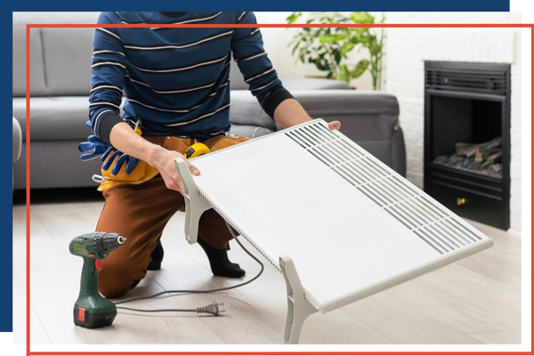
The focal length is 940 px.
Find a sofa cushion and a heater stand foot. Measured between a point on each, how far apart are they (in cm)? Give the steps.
Sofa cushion: pixel (53, 54), depth ≈ 395.9 cm
Heater stand foot: pixel (295, 303), depth ≈ 214.3 cm
Difference in the image plane ≈ 125.0 cm
Depth difference = 395.9 − 214.3 = 181.6 cm
Distance = √(difference in the image plane² + depth difference²) = √(125.0² + 181.6²) = 220.5 cm
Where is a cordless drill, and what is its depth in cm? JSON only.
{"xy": [91, 269], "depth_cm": 256.8}
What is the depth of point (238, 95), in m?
3.12
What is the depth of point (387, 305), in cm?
275.2
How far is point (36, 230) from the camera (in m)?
3.44
